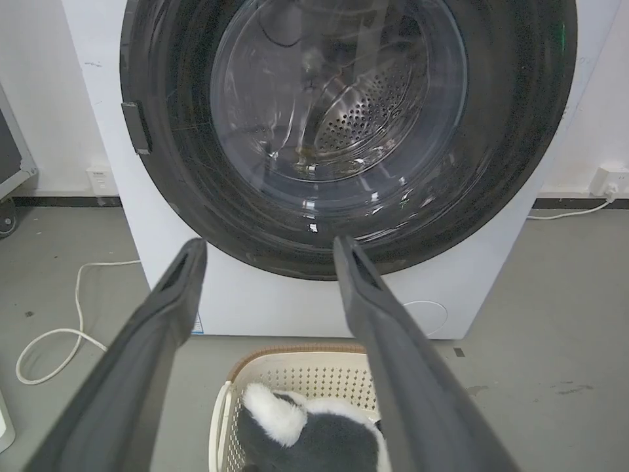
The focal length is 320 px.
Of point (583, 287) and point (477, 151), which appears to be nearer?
point (477, 151)

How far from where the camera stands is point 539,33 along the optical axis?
32.3 cm

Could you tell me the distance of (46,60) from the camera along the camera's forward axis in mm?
796

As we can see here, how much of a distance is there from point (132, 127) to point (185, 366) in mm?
467

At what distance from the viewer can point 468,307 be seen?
616mm

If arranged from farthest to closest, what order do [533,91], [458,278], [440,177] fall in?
1. [458,278]
2. [440,177]
3. [533,91]

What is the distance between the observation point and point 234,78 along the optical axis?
383mm

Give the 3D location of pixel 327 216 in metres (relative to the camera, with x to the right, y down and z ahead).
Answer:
(0.019, -0.029, 0.478)

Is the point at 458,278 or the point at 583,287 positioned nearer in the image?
the point at 458,278

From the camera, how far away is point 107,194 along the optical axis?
104.2 cm

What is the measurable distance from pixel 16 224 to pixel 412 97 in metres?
1.28

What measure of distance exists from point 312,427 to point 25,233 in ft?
3.65

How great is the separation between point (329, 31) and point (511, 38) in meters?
0.19

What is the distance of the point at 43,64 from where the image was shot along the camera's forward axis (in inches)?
31.53

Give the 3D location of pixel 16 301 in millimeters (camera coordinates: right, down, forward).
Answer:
(-751, 169, 720)

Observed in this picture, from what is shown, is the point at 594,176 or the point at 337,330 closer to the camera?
the point at 337,330

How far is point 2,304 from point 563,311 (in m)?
1.37

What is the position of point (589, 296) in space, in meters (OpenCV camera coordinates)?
(0.674, 0.149, 0.837)

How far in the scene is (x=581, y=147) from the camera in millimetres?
1036

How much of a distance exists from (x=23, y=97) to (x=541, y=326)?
151.6cm

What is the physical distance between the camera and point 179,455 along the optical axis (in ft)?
1.62

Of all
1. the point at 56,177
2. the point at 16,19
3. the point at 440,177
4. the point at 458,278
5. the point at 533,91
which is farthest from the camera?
the point at 56,177

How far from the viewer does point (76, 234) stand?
0.95 m
